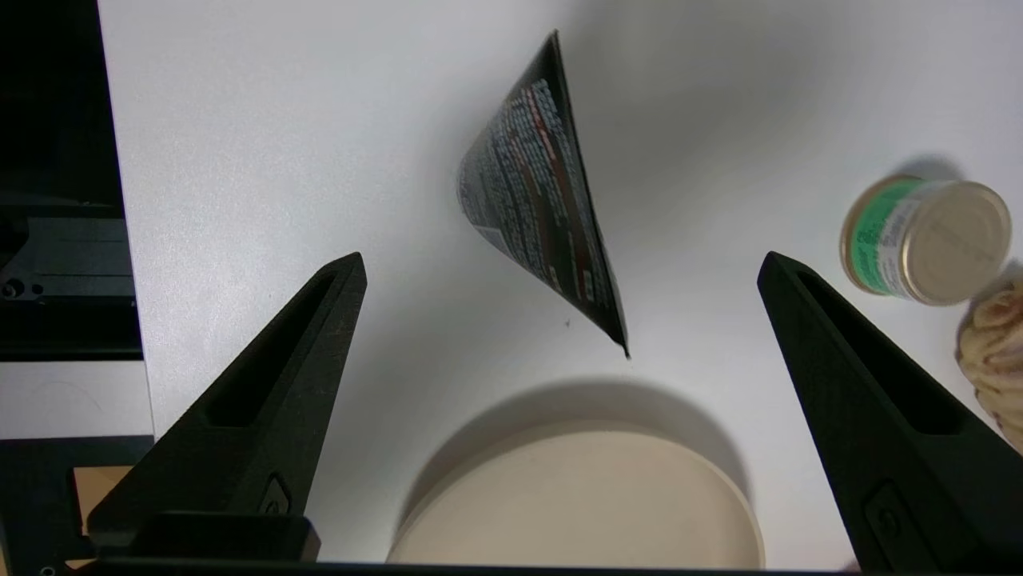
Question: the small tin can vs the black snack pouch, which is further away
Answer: The small tin can.

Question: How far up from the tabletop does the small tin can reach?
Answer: 2 inches.

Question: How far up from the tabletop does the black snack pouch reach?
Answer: 5 inches.

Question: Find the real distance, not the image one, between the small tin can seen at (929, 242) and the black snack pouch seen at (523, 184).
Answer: 9 inches.

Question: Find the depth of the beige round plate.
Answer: 12 inches.

